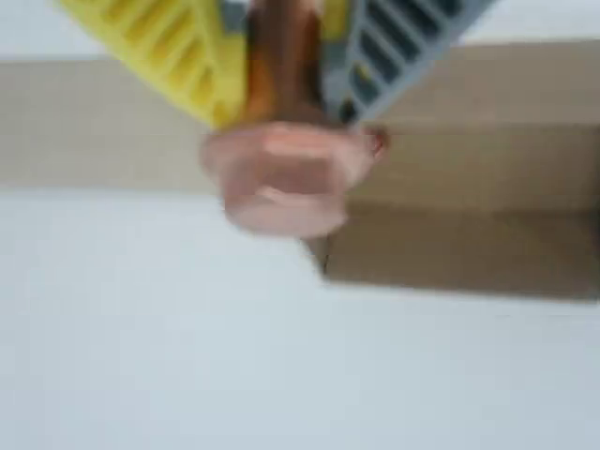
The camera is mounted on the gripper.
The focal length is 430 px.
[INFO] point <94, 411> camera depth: 38.0 cm
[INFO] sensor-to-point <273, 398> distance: 35.8 cm
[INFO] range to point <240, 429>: 36.2 cm
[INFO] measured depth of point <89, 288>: 37.1 cm
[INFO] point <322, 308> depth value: 35.0 cm
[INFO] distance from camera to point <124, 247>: 36.3 cm
